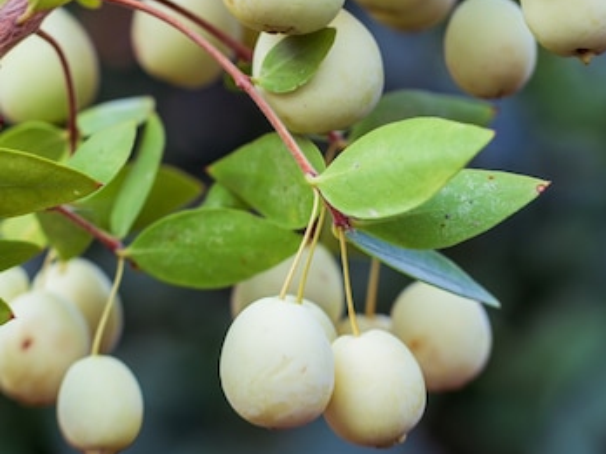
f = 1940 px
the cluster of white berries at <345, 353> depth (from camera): 6.5 inches
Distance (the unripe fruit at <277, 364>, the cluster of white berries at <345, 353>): 0.4 inches
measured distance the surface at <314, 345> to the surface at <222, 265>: 0.7 inches
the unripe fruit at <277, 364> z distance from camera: 6.1 inches
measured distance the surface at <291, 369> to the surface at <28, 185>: 1.0 inches
